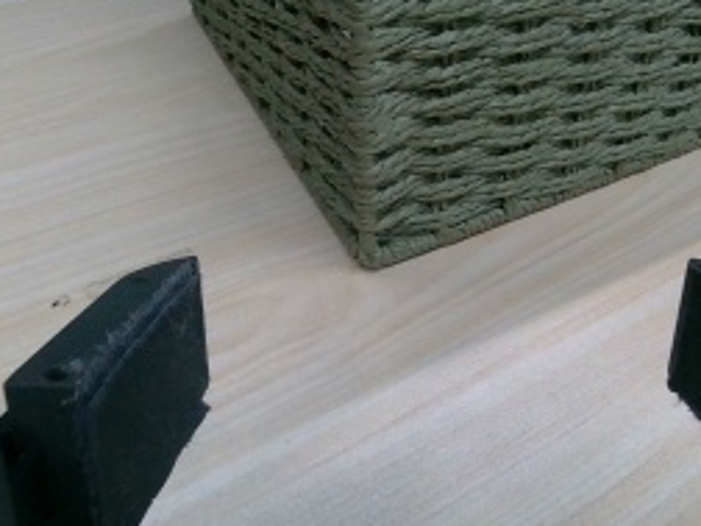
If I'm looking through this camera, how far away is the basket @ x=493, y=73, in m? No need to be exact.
0.19m
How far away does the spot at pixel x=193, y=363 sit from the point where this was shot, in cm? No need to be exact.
9cm
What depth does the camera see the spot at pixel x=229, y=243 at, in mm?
241mm
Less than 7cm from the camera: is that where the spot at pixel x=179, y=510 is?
nope
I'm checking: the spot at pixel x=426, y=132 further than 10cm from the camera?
yep
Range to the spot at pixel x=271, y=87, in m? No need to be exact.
0.26m
